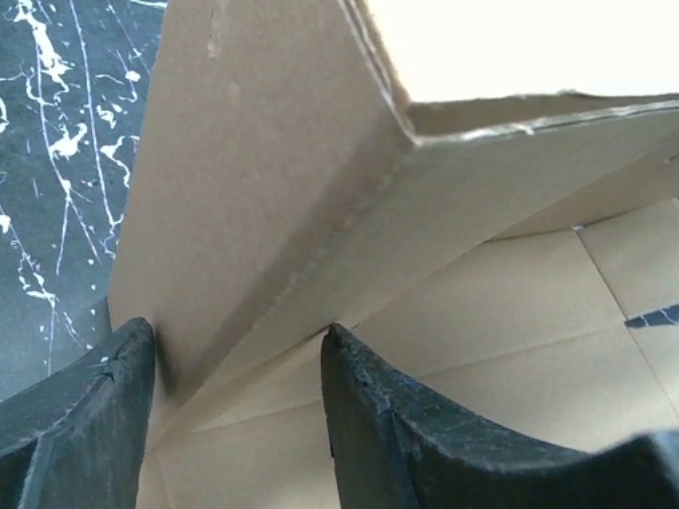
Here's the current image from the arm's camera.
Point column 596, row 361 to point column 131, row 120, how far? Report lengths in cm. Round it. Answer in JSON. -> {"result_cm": 25}
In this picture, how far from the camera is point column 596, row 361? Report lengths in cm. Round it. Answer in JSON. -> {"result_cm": 30}
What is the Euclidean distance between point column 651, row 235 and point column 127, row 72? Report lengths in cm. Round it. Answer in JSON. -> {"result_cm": 30}
